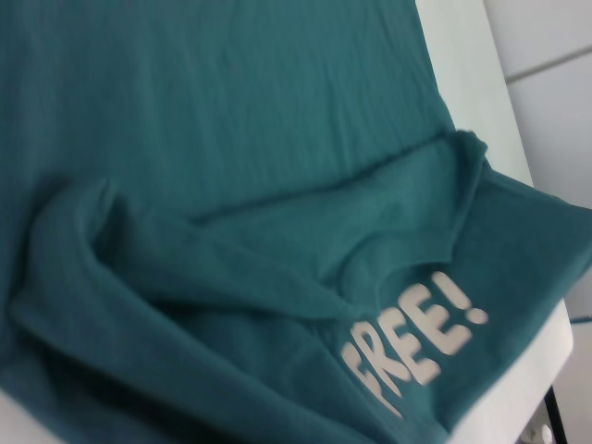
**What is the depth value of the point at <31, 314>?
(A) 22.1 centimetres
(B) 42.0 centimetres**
(A) 22.1 centimetres

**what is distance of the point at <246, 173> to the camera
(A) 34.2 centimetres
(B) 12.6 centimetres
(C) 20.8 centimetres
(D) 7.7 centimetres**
(A) 34.2 centimetres

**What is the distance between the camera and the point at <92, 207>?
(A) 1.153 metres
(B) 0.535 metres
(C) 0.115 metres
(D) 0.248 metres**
(D) 0.248 metres

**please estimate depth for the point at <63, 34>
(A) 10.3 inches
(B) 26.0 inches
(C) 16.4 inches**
(A) 10.3 inches

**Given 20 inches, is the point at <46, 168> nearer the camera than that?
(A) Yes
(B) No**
(A) Yes

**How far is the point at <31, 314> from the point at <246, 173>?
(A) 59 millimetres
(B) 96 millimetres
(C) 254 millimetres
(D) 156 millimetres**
(D) 156 millimetres

